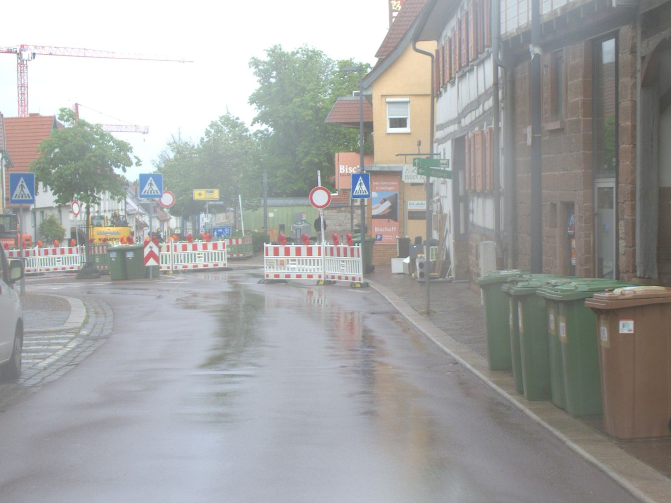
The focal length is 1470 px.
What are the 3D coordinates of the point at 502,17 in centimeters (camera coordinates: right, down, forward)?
(318, -444, 2824)

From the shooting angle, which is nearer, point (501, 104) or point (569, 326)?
point (569, 326)

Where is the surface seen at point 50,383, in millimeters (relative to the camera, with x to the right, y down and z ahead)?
(-3089, 1425, 15940)

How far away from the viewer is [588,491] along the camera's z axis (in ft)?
29.3

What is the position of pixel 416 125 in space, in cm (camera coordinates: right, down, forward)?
(282, -435, 5129)

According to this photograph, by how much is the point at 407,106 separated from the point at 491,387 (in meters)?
36.9

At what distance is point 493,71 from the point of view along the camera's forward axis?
30533 millimetres

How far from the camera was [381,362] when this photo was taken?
4360cm

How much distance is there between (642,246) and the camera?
20118mm

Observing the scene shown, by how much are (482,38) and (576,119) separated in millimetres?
9696

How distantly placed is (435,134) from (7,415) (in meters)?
38.8

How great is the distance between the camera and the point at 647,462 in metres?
10.1

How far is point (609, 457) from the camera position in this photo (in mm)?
11525

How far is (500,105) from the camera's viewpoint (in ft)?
97.2

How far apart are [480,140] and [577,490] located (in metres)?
24.2

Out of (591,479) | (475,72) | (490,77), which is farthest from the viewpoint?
(475,72)

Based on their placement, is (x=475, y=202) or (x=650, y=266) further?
(x=475, y=202)

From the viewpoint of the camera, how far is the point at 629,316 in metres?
10.3

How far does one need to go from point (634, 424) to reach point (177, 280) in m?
34.3

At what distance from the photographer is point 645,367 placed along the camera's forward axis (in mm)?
10350

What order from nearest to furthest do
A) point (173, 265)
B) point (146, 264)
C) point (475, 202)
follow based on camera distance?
point (475, 202) < point (146, 264) < point (173, 265)

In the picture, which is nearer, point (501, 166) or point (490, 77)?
point (501, 166)

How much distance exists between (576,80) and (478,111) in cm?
1111
